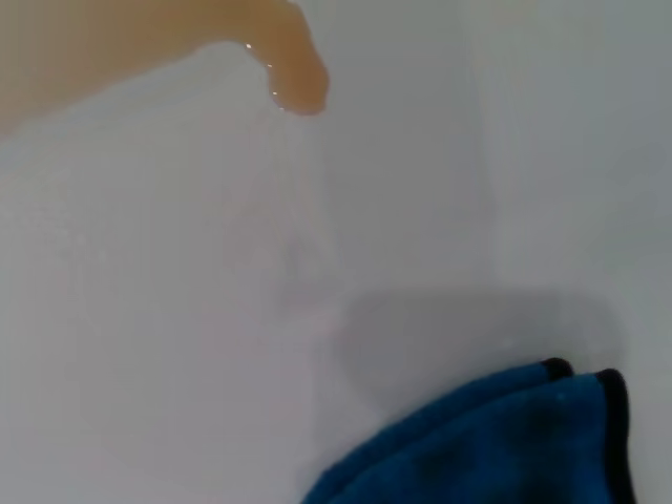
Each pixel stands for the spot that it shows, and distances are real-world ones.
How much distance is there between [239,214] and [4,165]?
0.07 m

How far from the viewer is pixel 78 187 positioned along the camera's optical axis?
0.20m

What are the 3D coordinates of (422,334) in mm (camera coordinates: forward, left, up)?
(228, -28, -29)

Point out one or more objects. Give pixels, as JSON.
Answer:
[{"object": "rag", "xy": [504, 440]}]

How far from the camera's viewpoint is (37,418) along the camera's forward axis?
0.641ft

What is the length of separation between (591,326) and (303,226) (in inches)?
4.71

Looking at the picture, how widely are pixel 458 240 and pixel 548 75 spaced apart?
7.3 centimetres

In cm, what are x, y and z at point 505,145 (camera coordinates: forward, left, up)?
(23.4, -6.0, 4.0)

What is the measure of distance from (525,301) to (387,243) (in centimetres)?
5.9

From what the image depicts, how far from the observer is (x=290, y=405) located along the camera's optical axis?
0.705 feet

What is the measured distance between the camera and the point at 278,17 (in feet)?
0.69

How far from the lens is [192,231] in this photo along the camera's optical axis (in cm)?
20.6

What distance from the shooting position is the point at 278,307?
21.3 centimetres

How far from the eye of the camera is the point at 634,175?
0.25m

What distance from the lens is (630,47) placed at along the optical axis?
0.25m
